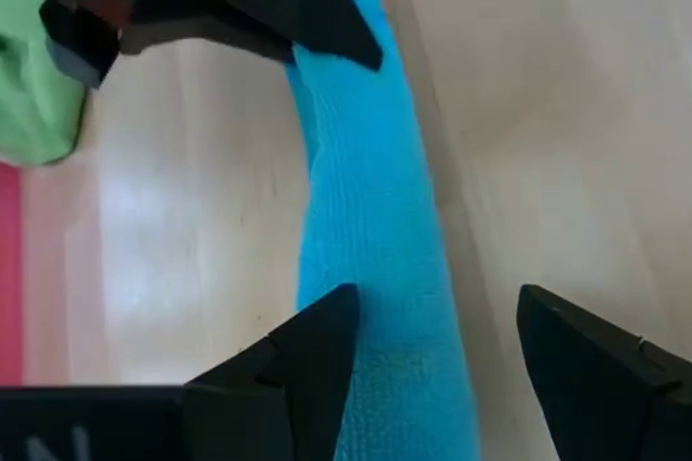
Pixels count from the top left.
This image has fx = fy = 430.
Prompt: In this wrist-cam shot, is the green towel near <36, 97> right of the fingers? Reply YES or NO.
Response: NO.

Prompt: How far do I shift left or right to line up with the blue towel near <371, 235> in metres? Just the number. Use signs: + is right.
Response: -0.017

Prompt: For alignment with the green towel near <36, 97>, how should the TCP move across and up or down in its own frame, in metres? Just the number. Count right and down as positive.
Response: [-0.258, -0.047]

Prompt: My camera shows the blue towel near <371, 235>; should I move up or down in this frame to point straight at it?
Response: up

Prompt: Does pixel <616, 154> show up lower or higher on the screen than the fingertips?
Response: Higher.

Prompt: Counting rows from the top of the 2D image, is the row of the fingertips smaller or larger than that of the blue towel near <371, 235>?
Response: Larger.

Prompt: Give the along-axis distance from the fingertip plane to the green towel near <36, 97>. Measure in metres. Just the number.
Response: 0.205

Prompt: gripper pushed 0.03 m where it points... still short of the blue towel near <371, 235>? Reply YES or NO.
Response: NO.

